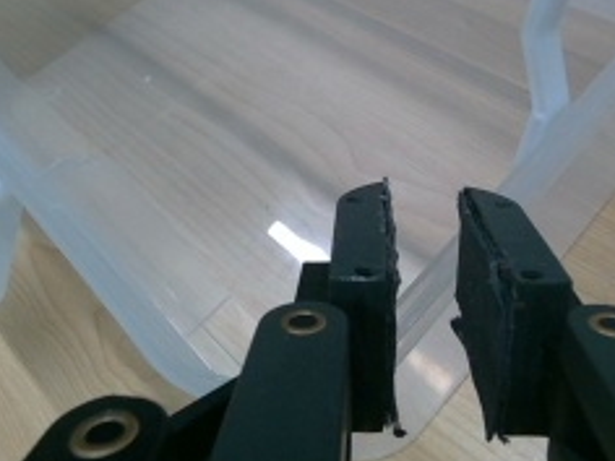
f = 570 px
I'd like to know which is nearer the camera: pixel x=217, y=113 or pixel x=290, y=316.

pixel x=290, y=316

Which object has the greater depth, pixel x=24, y=248 or pixel x=569, y=238?

pixel x=24, y=248

Where along the depth axis is pixel x=413, y=92, counting from the camera? Give it in centimetres. Number only.

27.0

Pixel x=449, y=53 and pixel x=413, y=92: distance? Give it in centimetres. Number only.

3.2

How far does the camera sit from pixel x=170, y=199? Give it in centimetres. Number only.

27.4

From this vantage point, how far off is pixel x=449, y=53? Give it in centimetres. Number only.

27.8

